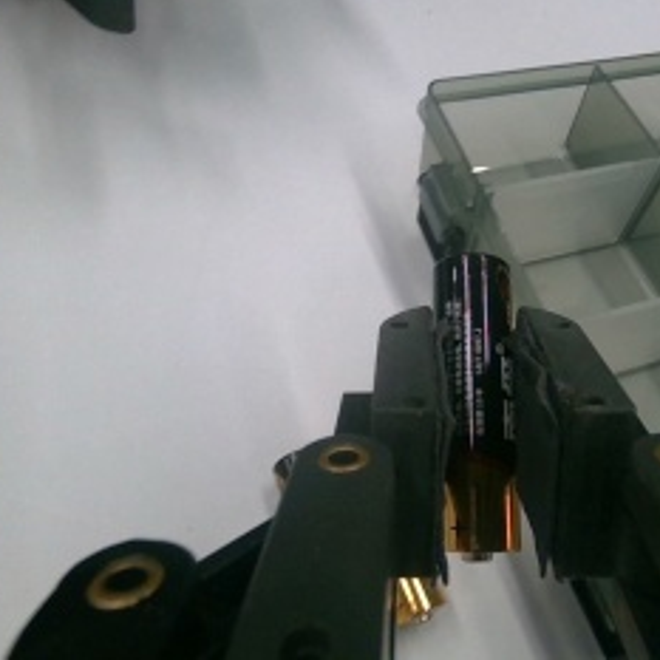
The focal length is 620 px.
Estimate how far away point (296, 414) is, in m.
0.18
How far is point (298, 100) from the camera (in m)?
0.25
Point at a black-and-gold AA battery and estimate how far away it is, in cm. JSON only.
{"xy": [474, 313], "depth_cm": 11.0}
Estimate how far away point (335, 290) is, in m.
0.20
